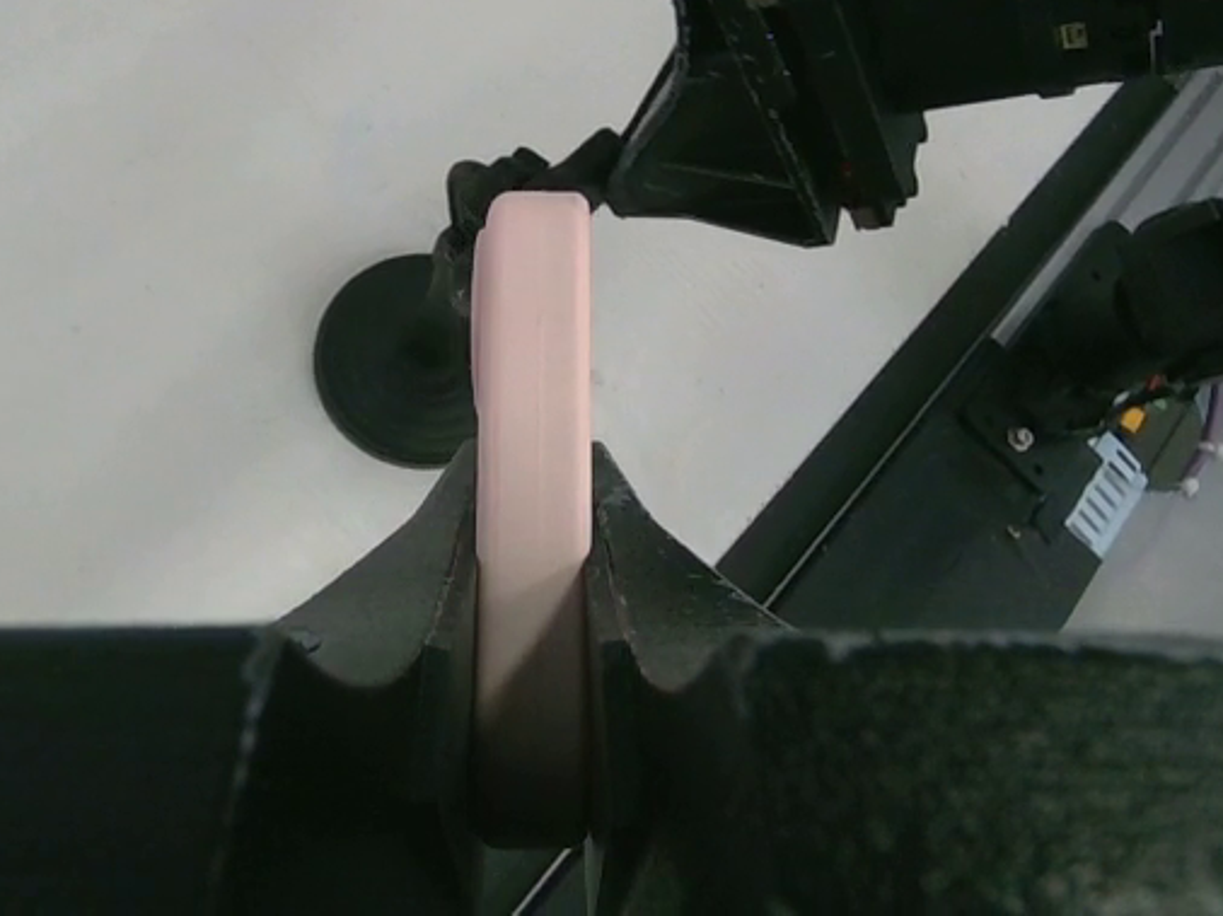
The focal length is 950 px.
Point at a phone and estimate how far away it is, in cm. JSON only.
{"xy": [537, 458], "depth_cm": 10.5}
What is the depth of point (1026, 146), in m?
0.635
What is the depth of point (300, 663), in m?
0.041
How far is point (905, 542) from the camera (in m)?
0.516
